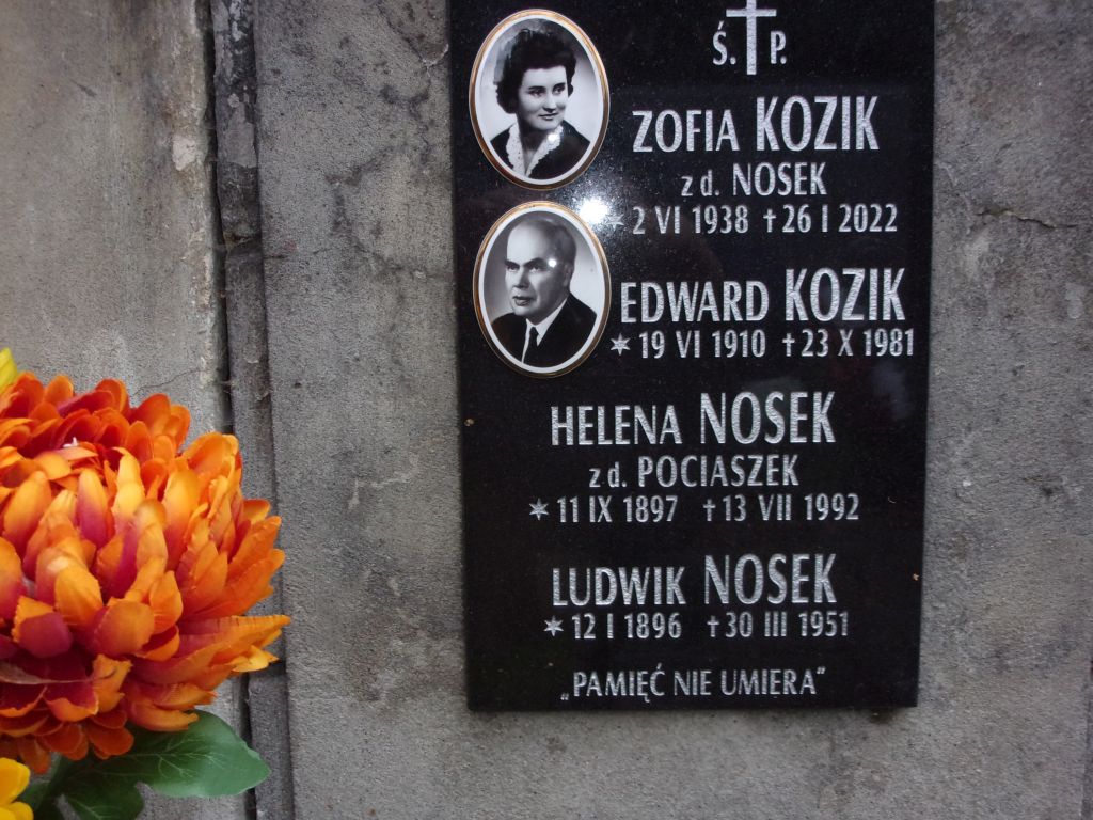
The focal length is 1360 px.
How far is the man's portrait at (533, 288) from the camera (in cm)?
77.9
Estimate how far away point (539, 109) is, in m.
0.76
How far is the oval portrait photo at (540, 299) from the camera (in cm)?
77.9
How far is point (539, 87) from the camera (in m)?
0.76
